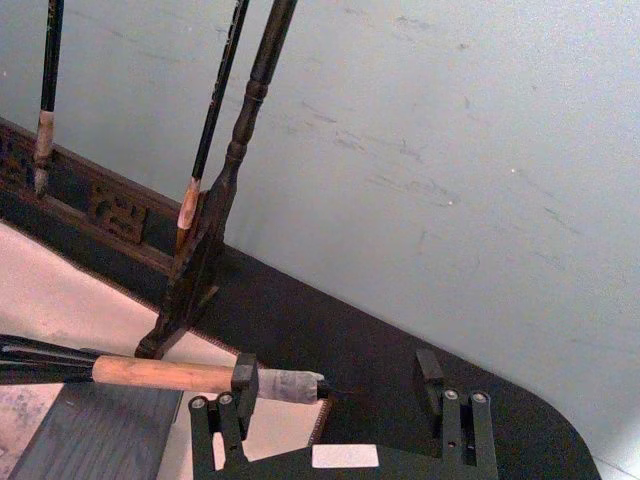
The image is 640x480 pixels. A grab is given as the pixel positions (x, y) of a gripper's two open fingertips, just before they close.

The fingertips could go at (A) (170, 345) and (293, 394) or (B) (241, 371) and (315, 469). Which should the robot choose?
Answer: B

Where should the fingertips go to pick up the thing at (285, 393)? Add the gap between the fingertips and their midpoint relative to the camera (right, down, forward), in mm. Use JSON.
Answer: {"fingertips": [[207, 392], [351, 440]], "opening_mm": 77, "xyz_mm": [-19, 89, 199]}

